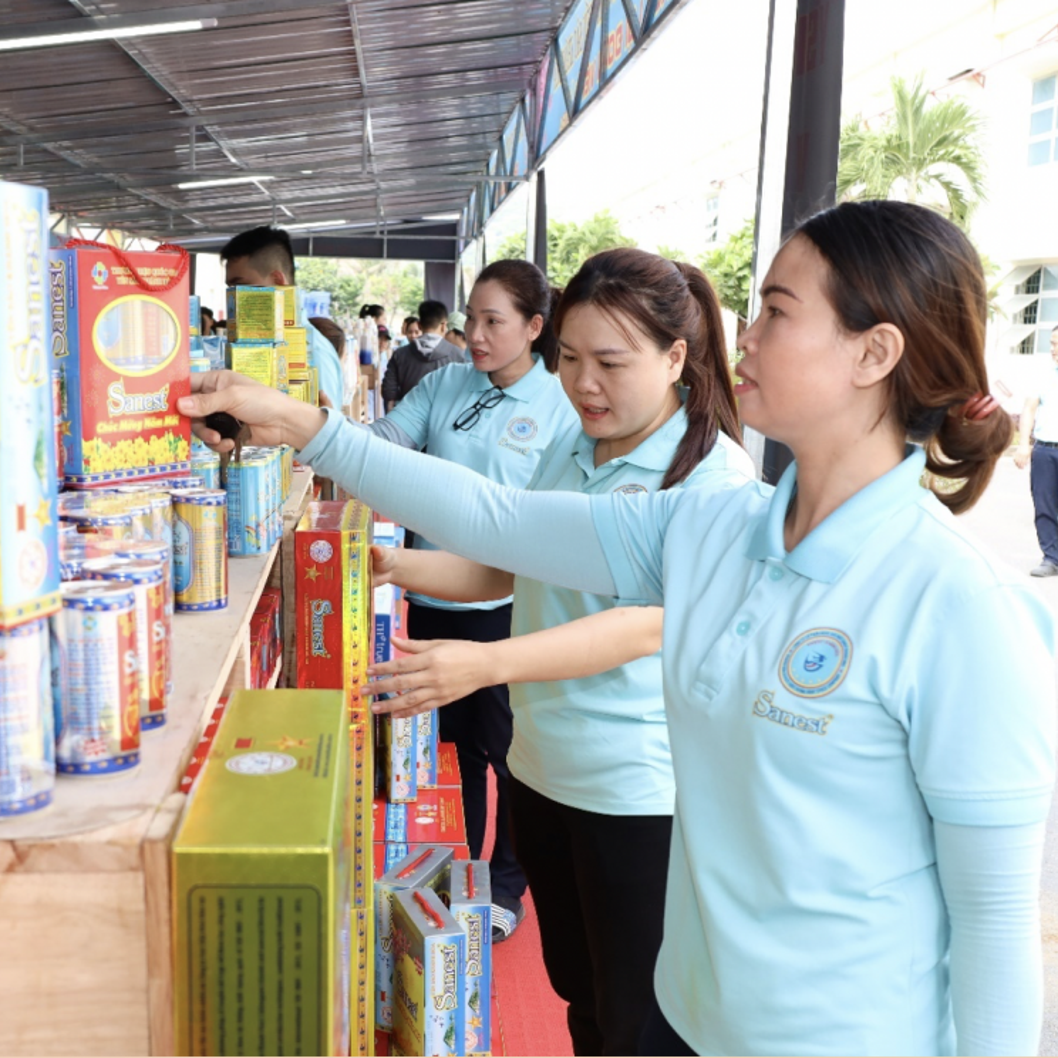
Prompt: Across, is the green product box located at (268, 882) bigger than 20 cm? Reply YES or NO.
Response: NO

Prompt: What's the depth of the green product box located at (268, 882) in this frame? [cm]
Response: Roughly 88.1 cm from the viewpoint.

